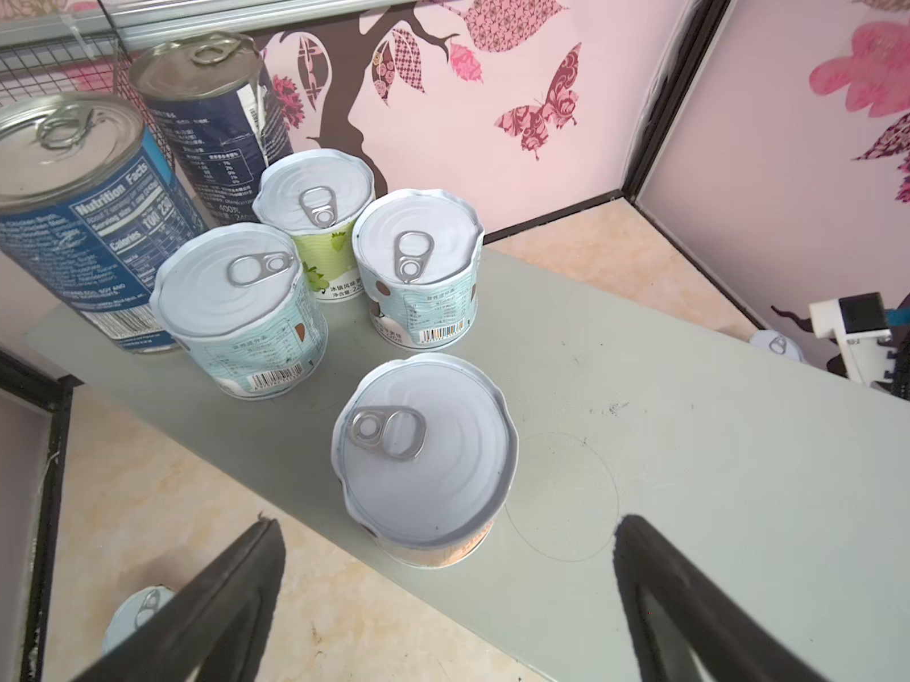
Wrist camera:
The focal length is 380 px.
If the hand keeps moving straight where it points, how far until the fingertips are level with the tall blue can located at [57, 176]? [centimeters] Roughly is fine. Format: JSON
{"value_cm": 11}
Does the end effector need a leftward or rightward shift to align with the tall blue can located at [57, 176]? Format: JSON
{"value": "left"}
